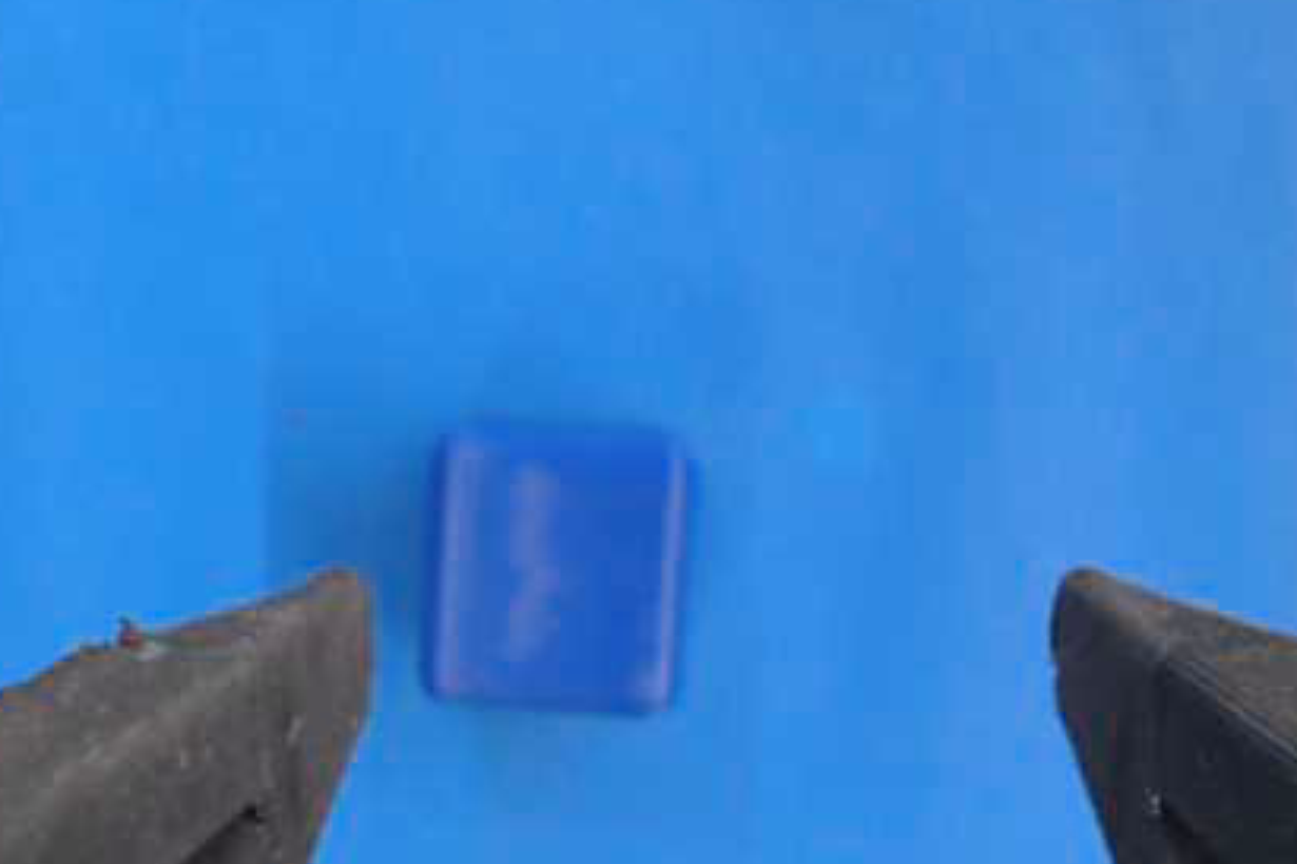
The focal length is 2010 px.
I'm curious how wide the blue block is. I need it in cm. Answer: 3.7 cm
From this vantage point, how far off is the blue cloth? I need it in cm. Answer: 33.2 cm
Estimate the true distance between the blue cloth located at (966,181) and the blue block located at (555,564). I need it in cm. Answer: 9.7 cm
